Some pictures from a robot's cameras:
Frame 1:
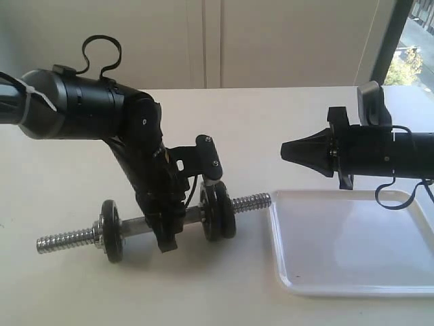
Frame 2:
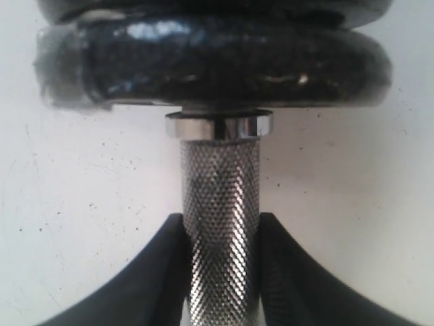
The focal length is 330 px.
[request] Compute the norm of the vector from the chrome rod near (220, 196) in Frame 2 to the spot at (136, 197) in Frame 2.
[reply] 7.9 centimeters
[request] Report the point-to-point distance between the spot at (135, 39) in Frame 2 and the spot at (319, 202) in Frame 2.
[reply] 12.1 centimeters
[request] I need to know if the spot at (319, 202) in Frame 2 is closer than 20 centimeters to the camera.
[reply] Yes
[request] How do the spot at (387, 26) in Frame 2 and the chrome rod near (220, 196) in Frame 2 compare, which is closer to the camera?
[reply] The chrome rod near (220, 196) in Frame 2
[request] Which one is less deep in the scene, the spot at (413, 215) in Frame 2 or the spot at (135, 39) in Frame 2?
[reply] The spot at (135, 39) in Frame 2
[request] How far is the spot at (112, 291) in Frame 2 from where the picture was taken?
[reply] 7.1 centimeters
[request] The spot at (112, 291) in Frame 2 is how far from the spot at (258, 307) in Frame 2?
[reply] 5.0 centimeters
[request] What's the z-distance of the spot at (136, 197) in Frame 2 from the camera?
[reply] 15.9 centimeters
